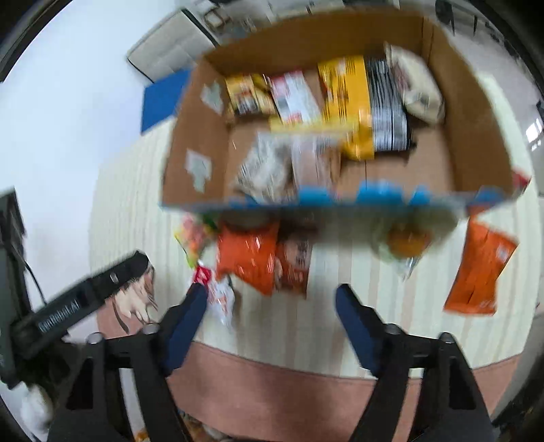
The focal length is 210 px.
the pale packet @ <418, 88> or point <389, 352> in front:
Point <389, 352>
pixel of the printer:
No printer in view
distance from point <418, 91> to the red-and-white packet @ <296, 99>:
17.5 cm
depth at the cardboard box @ <197, 136>:
24.9 cm
point <292, 236> z distance from camera:
26.0 cm
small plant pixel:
Can't see any small plant
